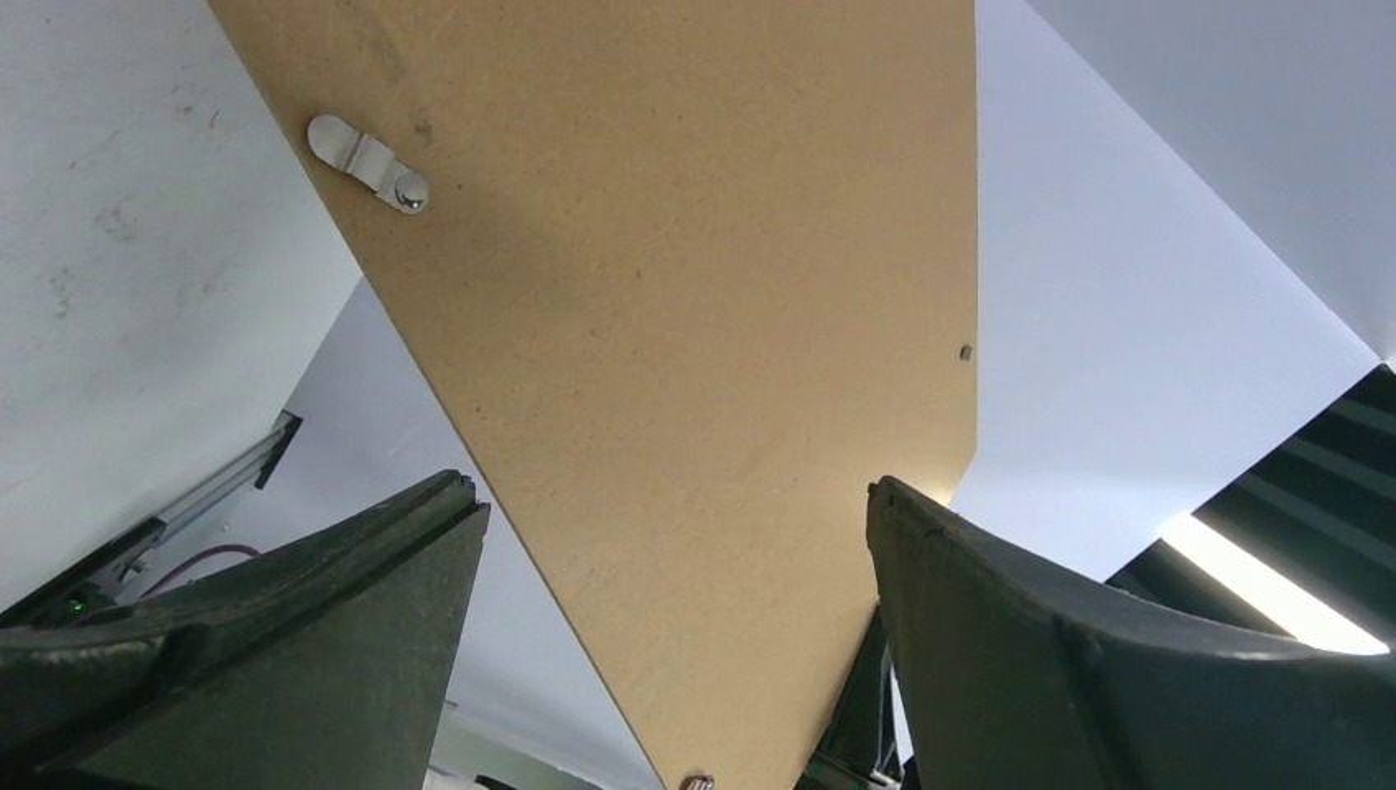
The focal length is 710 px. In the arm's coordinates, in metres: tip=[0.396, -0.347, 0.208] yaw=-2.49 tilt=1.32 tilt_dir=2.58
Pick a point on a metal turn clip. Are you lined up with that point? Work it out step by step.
Metal turn clip: pixel (366, 162)
Spot straight below the gripper: (441, 344)
Error right in the image ~ 0.024 m, ignoring height (the point only appears left of the landing spot because of the viewpoint)
Error up in the image ~ 0.003 m
Image right, in the arm's axes = (cos(yaw), sin(yaw)) = (cos(-2.49), sin(-2.49)) = (-0.795, -0.606)
Image up, in the arm's axes = (-sin(yaw), cos(yaw)) = (0.606, -0.795)
Move = error right * image right + error up * image up = 0.024 * (-0.795, -0.606) + 0.003 * (0.606, -0.795) = (-0.017, -0.017) m
Target = tip + move = (0.396, -0.347) + (-0.017, -0.017) = (0.379, -0.364) m
Length of the move = sqrt((-0.017)**2 + (-0.017)**2) = 0.024 m
Lined up (within 0.02 m)? 0.024 >= 0.02, so no
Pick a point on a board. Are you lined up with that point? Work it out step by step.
Board: pixel (692, 329)
Spot straight below the gripper: (441, 344)
Error right in the image ~ 0.011 m
Error up in the image ~ -0.065 m, ignoring height (the point only appears above the landing spot because of the viewpoint)
Image right, in the arm's axes = (cos(yaw), sin(yaw)) = (cos(-2.49), sin(-2.49)) = (-0.795, -0.606)
Image up, in the arm's axes = (-sin(yaw), cos(yaw)) = (0.606, -0.795)
Move = error right * image right + error up * image up = 0.011 * (-0.795, -0.606) + (-0.065) * (0.606, -0.795) = (-0.048, 0.045) m
Target = tip + move = (0.396, -0.347) + (-0.048, 0.045) = (0.348, -0.302) m
Length of the move = sqrt((-0.048)**2 + 0.045**2) = 0.066 m
Lined up (within 0.02 m)? 0.066 >= 0.02, so no
